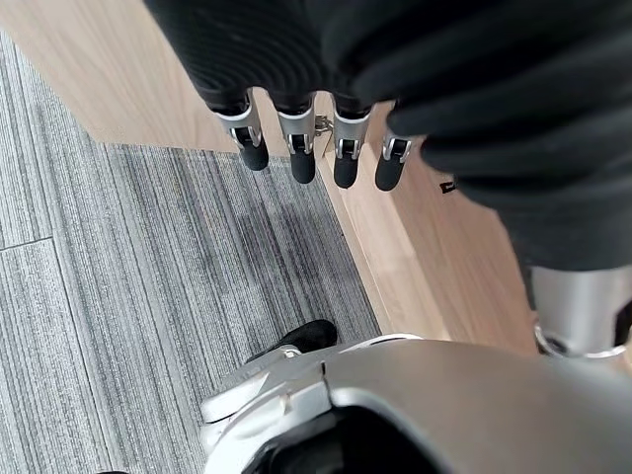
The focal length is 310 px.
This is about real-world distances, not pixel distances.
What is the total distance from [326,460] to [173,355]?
550mm

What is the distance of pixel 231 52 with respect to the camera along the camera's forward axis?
0.07m

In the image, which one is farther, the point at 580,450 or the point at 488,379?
the point at 488,379

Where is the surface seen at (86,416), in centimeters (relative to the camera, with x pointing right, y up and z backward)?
(-38.4, -26.4, -49.9)

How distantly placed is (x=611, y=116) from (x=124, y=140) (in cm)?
66.4

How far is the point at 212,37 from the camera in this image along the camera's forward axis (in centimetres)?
6.5

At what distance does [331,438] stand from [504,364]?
0.05 metres

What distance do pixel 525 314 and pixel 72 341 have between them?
0.85 metres

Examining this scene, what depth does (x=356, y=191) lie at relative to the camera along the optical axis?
62.7 centimetres

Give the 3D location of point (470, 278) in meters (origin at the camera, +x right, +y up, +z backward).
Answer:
(0.300, -0.053, -0.635)

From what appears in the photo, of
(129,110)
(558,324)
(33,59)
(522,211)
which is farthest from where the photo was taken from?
(129,110)

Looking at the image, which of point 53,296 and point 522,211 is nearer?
point 522,211

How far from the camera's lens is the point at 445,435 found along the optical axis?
6.8 cm

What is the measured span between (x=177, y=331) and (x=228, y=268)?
143 mm

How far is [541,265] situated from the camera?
3.48 inches

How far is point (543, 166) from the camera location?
61mm

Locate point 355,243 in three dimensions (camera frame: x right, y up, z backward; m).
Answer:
(0.063, 0.020, -0.623)

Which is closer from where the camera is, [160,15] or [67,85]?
[160,15]

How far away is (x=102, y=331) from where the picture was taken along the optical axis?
1.736ft

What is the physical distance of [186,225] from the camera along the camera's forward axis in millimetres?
598

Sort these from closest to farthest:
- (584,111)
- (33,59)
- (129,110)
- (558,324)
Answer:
(584,111), (558,324), (33,59), (129,110)

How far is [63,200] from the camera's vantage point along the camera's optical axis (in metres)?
0.56

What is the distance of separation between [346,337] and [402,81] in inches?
23.67
